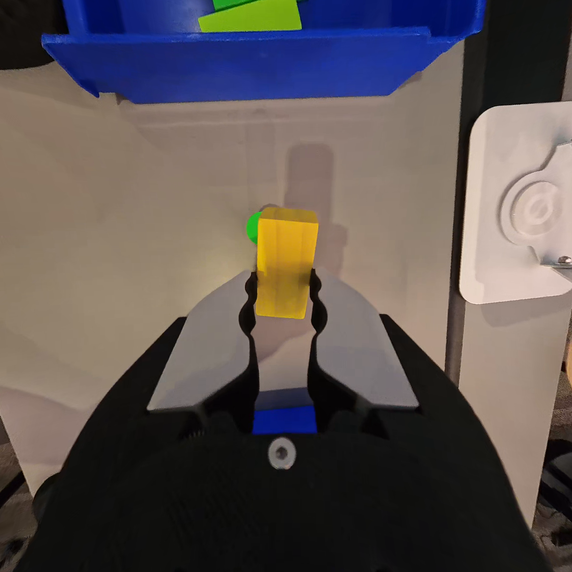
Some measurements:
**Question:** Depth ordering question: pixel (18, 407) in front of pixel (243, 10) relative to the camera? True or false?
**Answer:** false

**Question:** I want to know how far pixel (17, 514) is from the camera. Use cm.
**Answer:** 114.1 cm

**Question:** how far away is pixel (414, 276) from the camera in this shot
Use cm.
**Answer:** 30.2 cm

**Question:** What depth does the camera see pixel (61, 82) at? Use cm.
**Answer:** 23.1 cm

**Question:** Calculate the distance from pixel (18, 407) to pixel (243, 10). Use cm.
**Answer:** 50.0 cm

